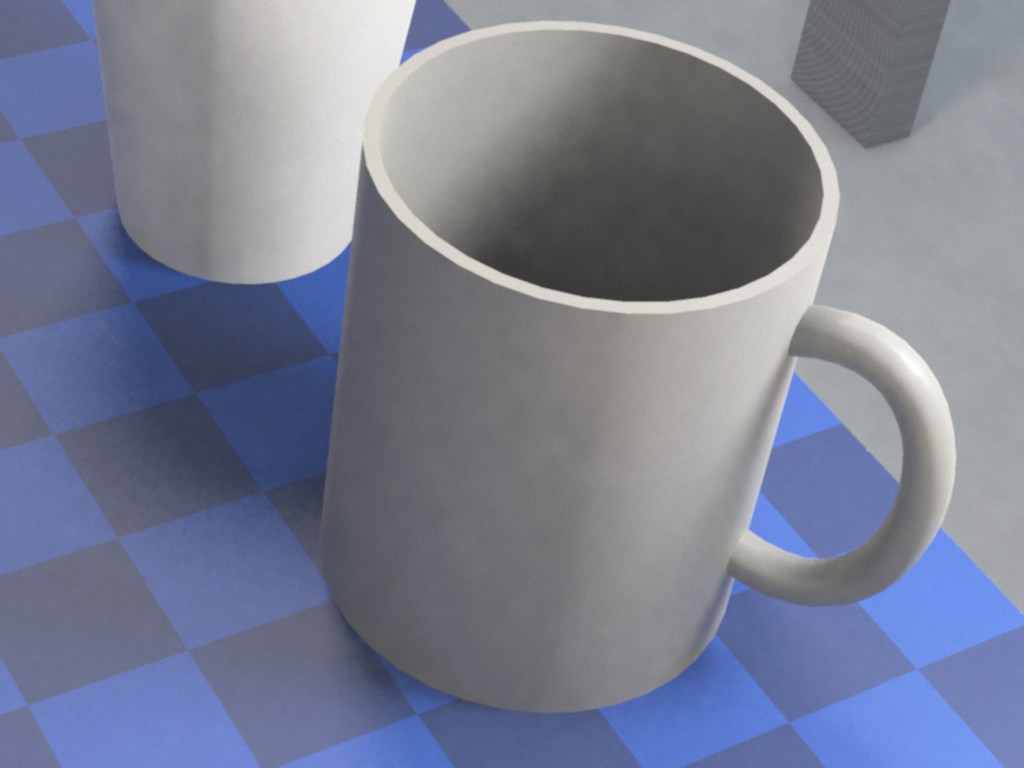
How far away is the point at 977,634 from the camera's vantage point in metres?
0.503

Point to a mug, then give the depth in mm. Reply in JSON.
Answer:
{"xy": [573, 423], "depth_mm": 416}

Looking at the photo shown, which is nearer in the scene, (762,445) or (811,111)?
(762,445)

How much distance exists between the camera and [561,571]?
0.442 meters

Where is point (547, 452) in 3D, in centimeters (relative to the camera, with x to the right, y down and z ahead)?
(0.6, 1.2, 42.2)

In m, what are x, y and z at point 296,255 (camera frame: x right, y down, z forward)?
(-0.052, -0.031, 0.555)

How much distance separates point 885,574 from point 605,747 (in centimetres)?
6.6

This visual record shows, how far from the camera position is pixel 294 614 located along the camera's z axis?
481 millimetres

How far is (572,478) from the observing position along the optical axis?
0.426 metres

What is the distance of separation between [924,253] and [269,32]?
1.651 m

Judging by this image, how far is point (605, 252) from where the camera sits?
0.499 m

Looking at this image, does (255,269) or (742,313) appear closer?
(742,313)

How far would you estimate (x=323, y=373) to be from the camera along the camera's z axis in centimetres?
53.7

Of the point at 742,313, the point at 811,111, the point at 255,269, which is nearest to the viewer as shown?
the point at 742,313

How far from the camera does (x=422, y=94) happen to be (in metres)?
0.453

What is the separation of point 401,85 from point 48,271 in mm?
145

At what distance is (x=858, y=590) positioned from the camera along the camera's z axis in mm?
459

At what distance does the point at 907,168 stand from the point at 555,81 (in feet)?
5.784
